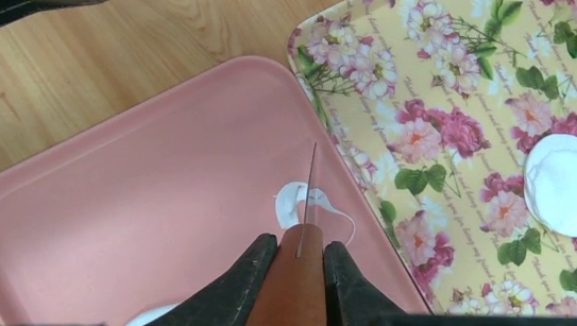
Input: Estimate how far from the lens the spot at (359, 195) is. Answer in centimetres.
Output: 29.9 centimetres
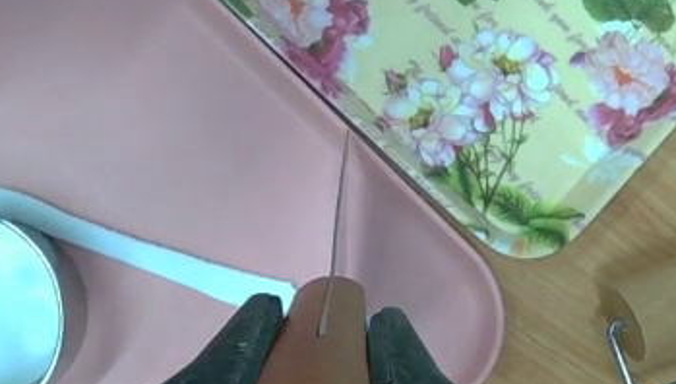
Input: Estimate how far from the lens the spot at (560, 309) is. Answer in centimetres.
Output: 30.8 centimetres
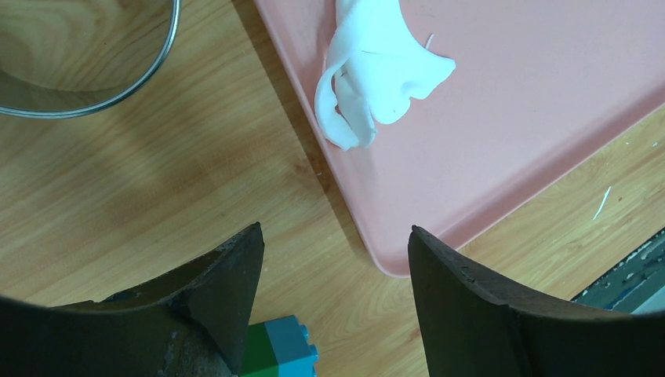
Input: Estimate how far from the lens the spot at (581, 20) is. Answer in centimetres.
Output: 20.6 centimetres
